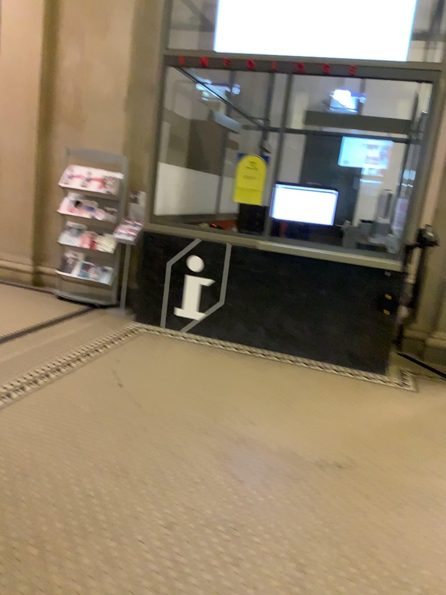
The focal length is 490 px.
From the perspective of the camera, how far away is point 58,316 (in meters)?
4.74

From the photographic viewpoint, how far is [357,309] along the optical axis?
4211 millimetres

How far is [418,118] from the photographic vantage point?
3934 millimetres

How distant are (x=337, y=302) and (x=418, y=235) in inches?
33.8

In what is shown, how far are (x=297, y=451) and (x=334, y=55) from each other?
3.43 m

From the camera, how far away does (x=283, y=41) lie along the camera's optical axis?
448cm

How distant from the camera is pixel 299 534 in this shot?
2090mm

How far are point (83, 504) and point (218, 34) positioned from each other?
424 cm

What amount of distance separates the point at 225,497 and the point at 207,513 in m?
0.16

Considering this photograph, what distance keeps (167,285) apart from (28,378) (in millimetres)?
1759

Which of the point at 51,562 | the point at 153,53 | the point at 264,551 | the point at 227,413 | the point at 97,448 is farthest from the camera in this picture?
the point at 153,53

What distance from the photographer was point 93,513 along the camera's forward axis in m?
2.06

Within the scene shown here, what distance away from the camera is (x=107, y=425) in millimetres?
2807

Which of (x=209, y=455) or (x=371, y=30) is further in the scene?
(x=371, y=30)

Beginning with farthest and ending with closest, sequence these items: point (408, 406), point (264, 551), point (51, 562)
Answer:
point (408, 406)
point (264, 551)
point (51, 562)

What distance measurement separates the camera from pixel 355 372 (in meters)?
4.24

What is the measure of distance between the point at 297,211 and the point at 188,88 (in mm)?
1478

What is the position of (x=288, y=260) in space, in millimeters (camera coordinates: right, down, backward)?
(579, -269, -4328)

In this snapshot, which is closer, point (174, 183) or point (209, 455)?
point (209, 455)

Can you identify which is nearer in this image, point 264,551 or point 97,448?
point 264,551

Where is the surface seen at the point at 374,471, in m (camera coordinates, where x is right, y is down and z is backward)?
(0.82, 0.98, -2.67)

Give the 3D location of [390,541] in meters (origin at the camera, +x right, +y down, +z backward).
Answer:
(0.73, 1.08, -2.12)

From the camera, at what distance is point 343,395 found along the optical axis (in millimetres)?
3723
